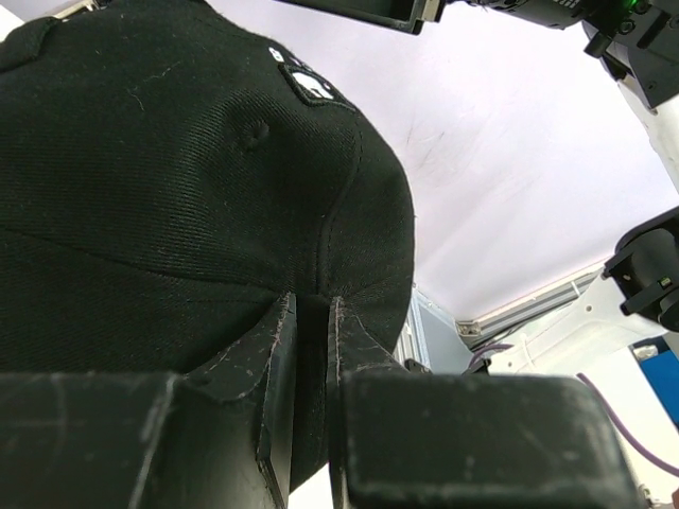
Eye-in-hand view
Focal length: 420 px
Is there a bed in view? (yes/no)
No.
